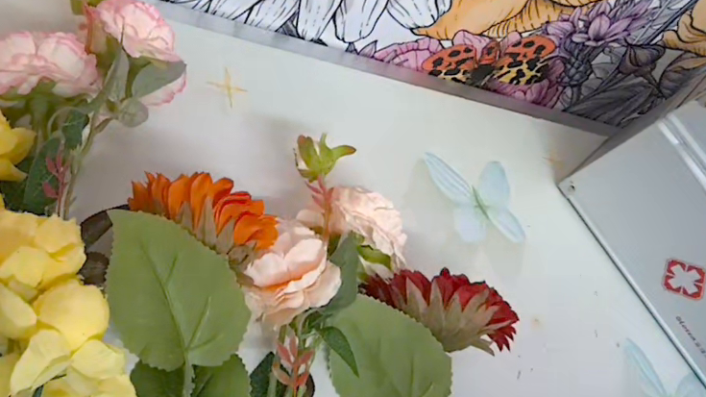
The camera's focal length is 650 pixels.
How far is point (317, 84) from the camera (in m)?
0.553
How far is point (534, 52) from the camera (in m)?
0.667
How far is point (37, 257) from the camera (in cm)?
28.6
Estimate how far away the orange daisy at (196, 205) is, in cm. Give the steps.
Real size ≈ 7.9 cm
Opposite edges: (147, 174), (268, 251)
Size in the image = sqrt((268 - 147)^2 + (251 - 174)^2) = 143 px
Depth = focal length * real size / size in the image = 650 * 7.9 / 143 = 35.9 cm
